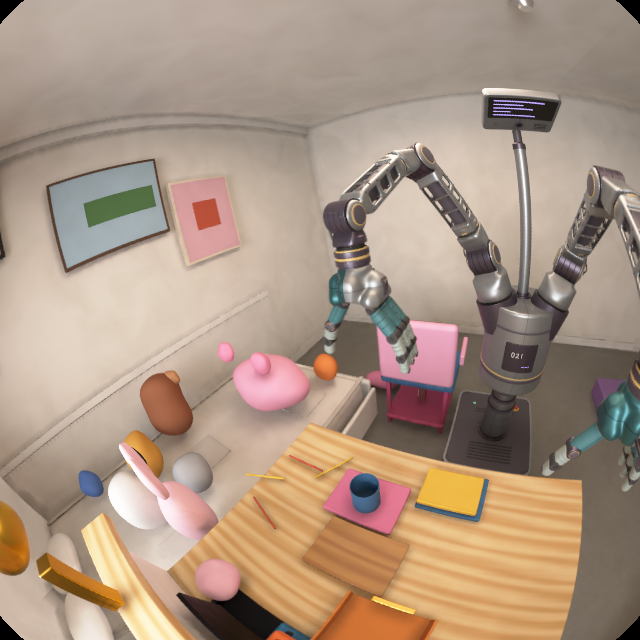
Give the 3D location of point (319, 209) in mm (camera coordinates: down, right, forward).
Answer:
(-1363, -6, 3048)

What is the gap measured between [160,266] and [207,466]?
133.6 centimetres

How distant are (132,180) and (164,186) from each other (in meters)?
0.28

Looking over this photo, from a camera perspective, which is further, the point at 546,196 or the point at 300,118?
the point at 300,118

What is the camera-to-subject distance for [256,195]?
221.8cm

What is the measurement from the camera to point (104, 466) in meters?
1.20

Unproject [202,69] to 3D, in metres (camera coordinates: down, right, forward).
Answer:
(-1.437, -0.674, 0.905)

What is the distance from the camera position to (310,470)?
0.86 meters

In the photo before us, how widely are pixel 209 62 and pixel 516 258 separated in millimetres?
2968

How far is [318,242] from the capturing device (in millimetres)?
3098

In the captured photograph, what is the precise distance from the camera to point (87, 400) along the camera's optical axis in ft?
3.82

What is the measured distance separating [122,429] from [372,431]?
1830 millimetres

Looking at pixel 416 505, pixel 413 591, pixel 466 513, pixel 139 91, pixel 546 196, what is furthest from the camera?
pixel 546 196

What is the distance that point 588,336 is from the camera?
181.6cm

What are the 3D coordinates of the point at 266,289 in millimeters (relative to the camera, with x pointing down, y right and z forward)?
(-292, -513, 2474)

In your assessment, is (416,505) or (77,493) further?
(77,493)

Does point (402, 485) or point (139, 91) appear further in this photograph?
point (139, 91)

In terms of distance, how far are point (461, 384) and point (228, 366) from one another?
204.1 centimetres

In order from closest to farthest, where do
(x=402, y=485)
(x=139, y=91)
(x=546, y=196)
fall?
(x=402, y=485) → (x=139, y=91) → (x=546, y=196)

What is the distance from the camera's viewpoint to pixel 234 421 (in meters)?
1.53

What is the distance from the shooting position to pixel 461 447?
3.983 feet

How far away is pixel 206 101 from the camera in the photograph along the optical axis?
4.348 feet

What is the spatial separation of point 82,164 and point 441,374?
256.6 centimetres
